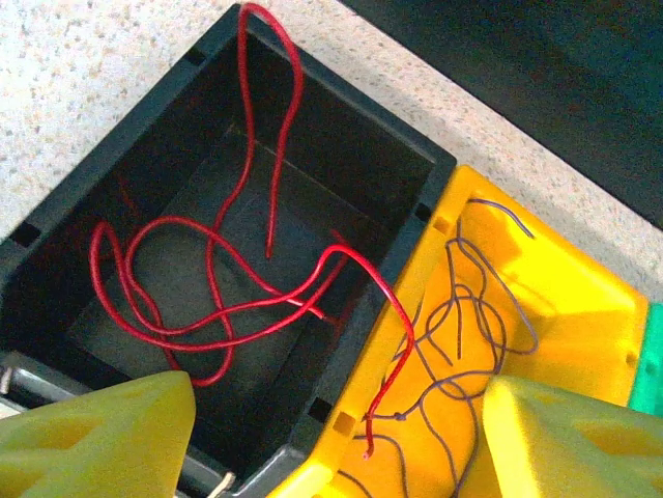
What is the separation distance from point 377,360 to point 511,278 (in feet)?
0.369

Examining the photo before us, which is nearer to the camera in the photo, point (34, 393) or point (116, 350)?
point (34, 393)

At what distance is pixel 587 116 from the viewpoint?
10.79 inches

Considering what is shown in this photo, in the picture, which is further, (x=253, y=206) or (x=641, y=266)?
(x=641, y=266)

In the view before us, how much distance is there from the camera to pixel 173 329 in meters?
0.189

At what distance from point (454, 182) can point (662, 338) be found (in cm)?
12.6

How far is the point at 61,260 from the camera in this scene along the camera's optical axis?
14.6cm

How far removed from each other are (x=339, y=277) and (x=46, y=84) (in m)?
0.190

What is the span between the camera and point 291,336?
0.711ft

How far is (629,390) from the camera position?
0.588 ft

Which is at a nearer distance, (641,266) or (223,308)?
(223,308)

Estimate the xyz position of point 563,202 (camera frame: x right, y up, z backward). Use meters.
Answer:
(0.175, 0.034, -0.302)

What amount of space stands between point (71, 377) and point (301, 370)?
0.088 m

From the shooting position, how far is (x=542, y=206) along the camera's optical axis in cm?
29.5

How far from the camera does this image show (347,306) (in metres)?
0.166

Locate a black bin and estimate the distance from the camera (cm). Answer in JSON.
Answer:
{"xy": [93, 176], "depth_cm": 13.7}

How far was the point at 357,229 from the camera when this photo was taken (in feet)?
0.800

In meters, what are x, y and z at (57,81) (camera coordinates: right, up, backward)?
(-0.150, 0.091, -0.219)
